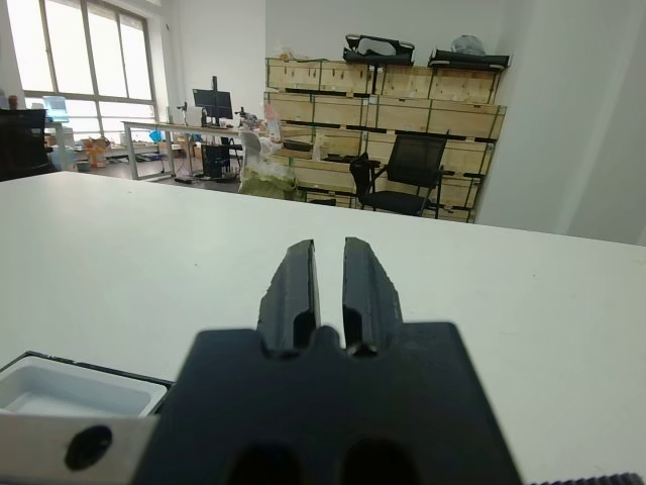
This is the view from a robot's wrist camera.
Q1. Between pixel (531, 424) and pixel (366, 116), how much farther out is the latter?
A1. Looks like 2.46 metres.

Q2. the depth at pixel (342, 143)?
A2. Its depth is about 2.80 metres.

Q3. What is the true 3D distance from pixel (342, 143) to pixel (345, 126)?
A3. That's roughly 0.15 metres.

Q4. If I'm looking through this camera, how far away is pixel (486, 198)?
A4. Maybe 2.44 metres.

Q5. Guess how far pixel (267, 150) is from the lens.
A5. Looks like 2.92 metres.

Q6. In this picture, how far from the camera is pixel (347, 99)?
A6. The depth is 2.68 metres.

